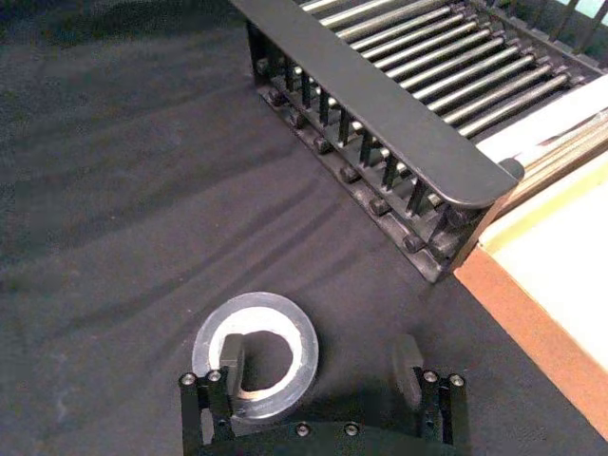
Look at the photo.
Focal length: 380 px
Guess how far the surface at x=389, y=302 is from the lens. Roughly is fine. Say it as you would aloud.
Two hundred thirteen millimetres.
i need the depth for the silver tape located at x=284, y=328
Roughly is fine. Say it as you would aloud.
One hundred eighty-eight millimetres.
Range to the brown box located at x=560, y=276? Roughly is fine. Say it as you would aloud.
Two hundred seventeen millimetres.
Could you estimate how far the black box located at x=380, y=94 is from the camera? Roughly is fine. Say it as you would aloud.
One hundred seventy-seven millimetres.
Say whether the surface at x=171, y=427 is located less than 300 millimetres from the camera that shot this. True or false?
True.
